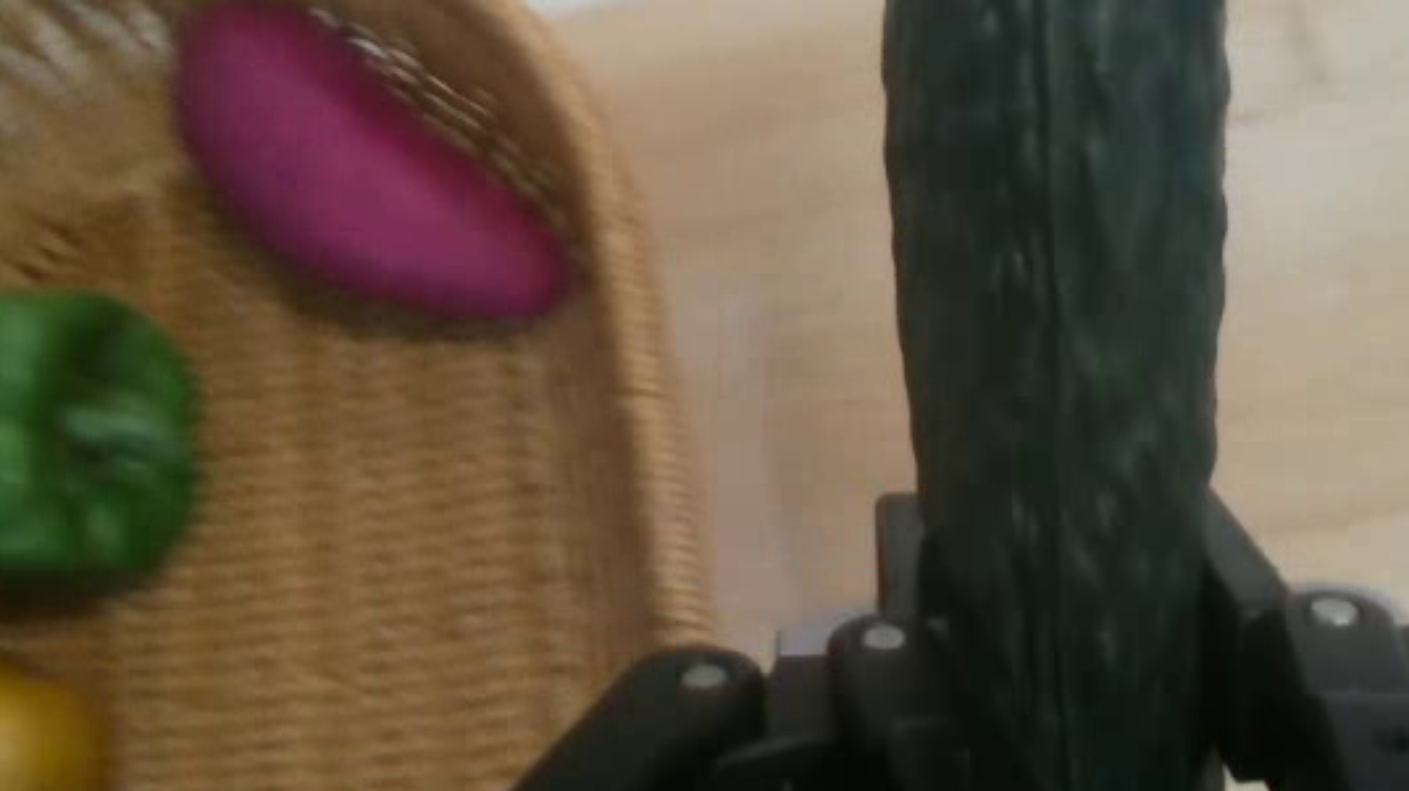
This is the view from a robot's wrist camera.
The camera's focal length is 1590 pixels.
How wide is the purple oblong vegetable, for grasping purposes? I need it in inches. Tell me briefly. Looks like 1.8 inches.
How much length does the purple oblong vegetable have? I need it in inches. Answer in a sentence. It's 4.2 inches long.
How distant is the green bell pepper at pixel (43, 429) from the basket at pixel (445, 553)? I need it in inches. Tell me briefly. approx 3.6 inches
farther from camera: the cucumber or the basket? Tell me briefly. Probably the basket.
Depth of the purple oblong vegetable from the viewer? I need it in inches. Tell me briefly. Maybe 14.2 inches.
